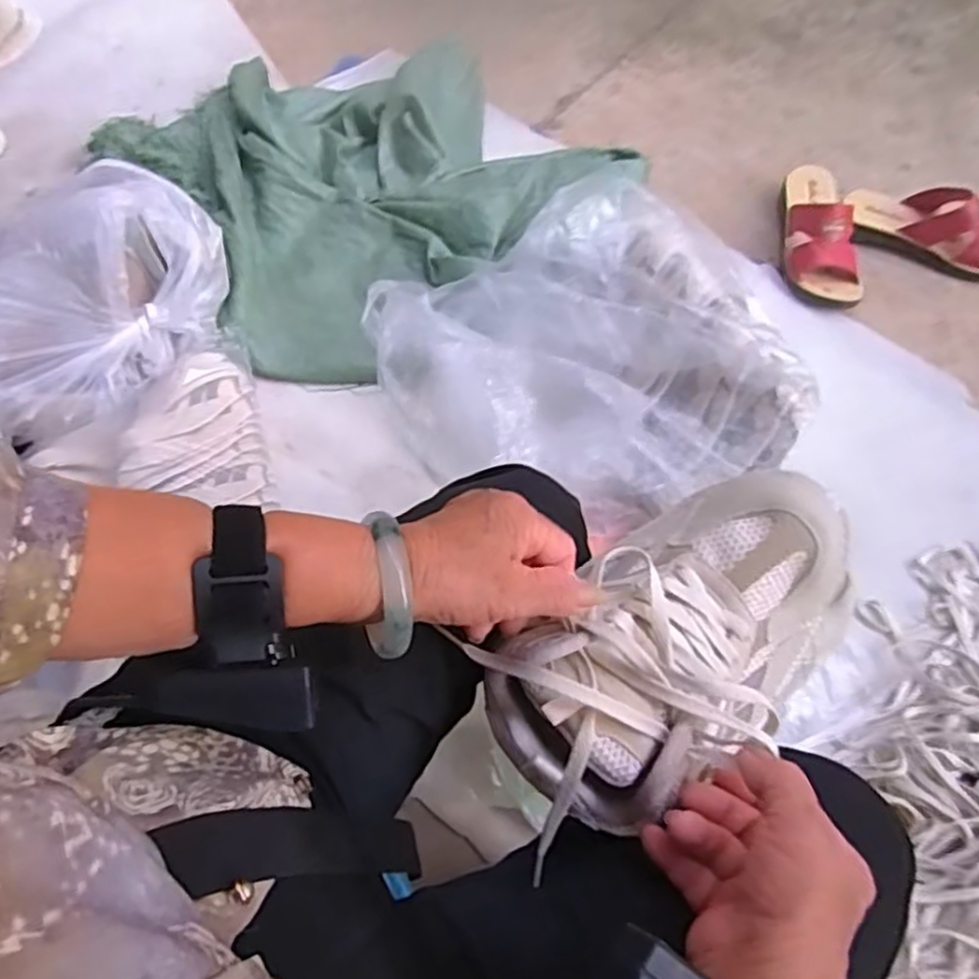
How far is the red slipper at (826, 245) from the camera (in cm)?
98.0
